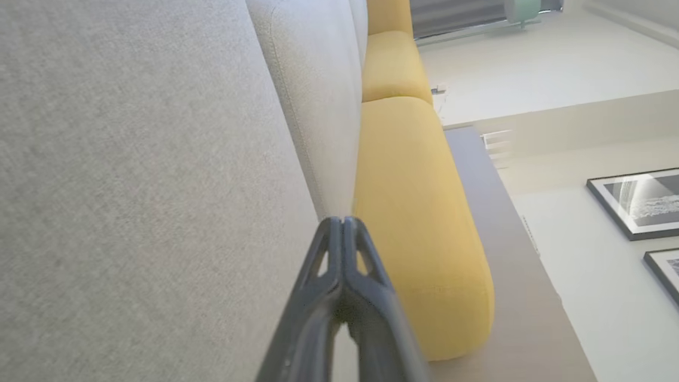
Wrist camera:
I want the one farther from the camera, the spot at x=414, y=182 or the spot at x=78, y=105. Answer in a sentence.
The spot at x=414, y=182 is the more distant one.

I want the one farther from the camera, the spot at x=587, y=62 or the spot at x=431, y=47. Answer in a sentence.
The spot at x=431, y=47 is the more distant one.

I want the one farther from the camera, the spot at x=163, y=334 or the spot at x=663, y=51. Answer in a sentence.
The spot at x=663, y=51 is the more distant one.

From the camera, how far is the spot at x=143, y=190? Answer in a sentence.
I'd estimate 0.188 m.

Find the real distance, not the image one, between the spot at x=663, y=51 and the spot at x=143, y=190. Tell me briefly.
About 3.148 m, straight-line.

